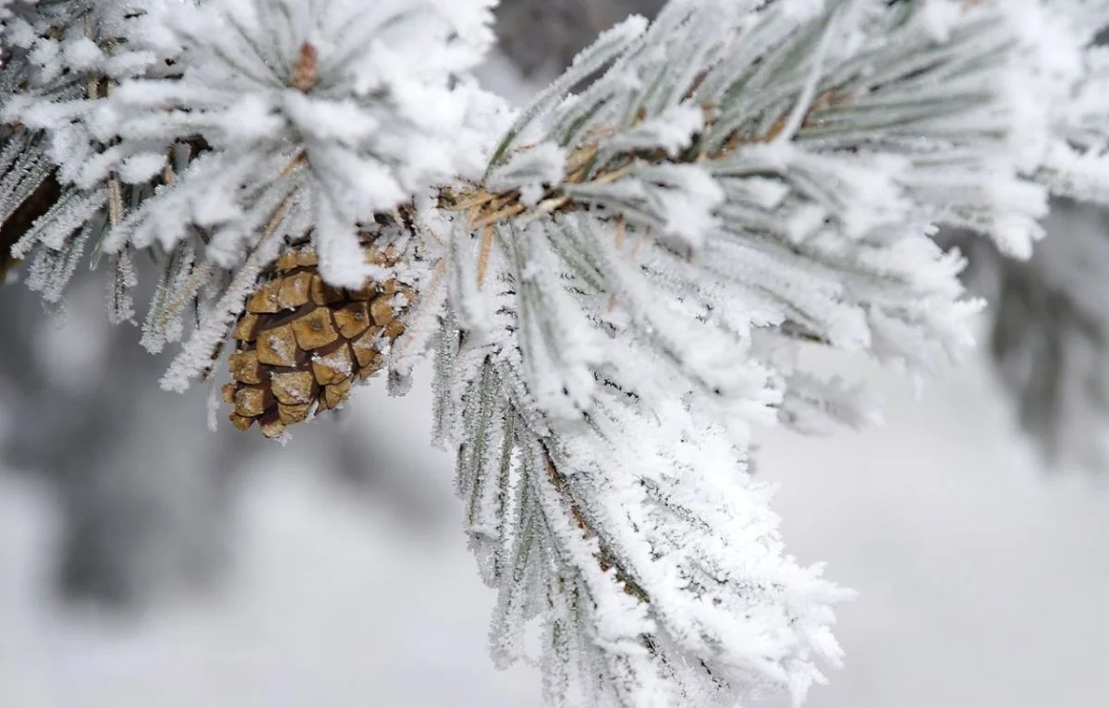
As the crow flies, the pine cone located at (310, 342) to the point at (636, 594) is 89mm.
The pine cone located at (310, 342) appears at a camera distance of 250mm.
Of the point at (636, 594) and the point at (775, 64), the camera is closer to the point at (775, 64).
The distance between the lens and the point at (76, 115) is 255mm.
